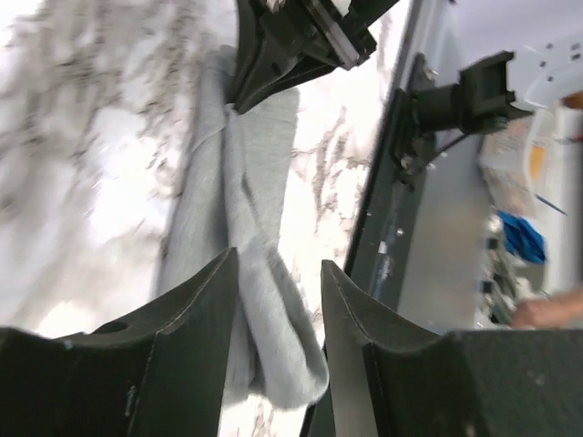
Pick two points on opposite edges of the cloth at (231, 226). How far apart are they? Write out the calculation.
True span ≈ 25.2 cm
Edge pixels: (213, 53), (250, 392)
Apparent span = √((250 − 213)² + (392 − 53)²) = 341 px
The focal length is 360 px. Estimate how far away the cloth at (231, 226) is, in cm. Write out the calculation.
Distance = focal length × true span ÷ apparent span = 360 × 25.2 ÷ 341 = 26.6 cm
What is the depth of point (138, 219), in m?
0.22
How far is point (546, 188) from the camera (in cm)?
89.8
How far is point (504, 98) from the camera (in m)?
0.41
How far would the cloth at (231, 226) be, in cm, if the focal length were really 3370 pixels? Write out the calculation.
Distance = focal length × true span ÷ apparent span = 3370 × 25.2 ÷ 341 = 249.0 cm
